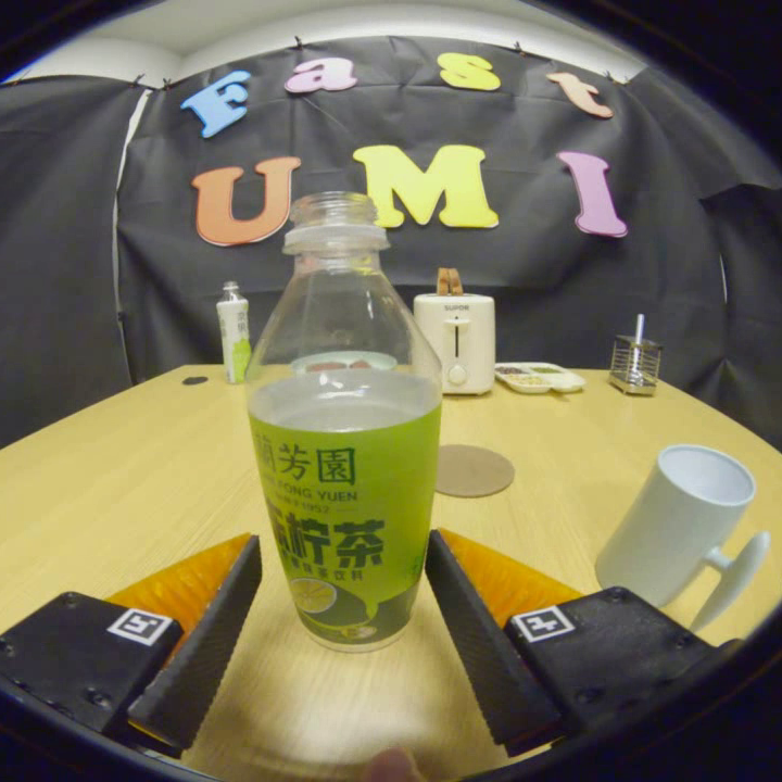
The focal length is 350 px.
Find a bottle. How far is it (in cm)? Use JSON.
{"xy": [343, 389], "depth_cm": 9.3}
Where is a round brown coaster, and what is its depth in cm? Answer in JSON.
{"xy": [474, 468], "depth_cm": 28.7}
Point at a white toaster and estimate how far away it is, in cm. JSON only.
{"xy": [454, 318], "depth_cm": 46.5}
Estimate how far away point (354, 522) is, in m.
0.099
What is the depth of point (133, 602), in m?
0.075
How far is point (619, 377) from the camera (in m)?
0.479
